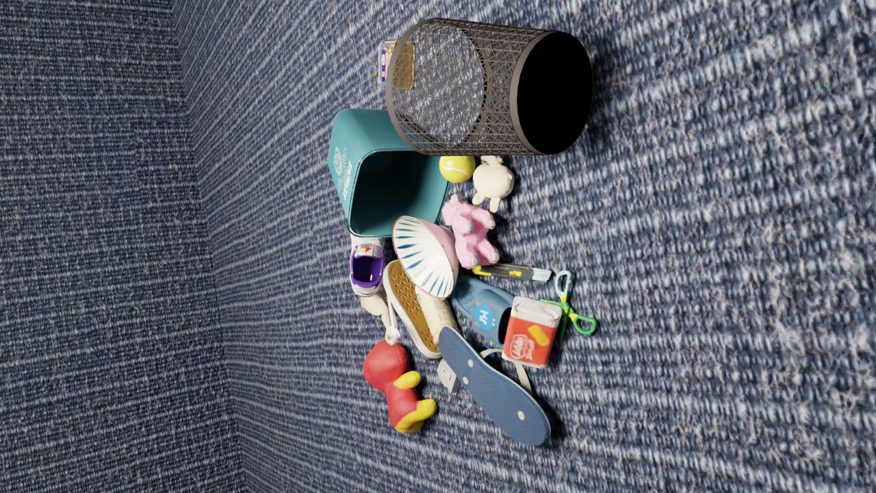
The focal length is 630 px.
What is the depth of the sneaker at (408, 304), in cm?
132.5
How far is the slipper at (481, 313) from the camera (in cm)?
112.8
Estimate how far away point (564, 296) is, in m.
0.979
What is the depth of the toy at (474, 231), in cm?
112.3
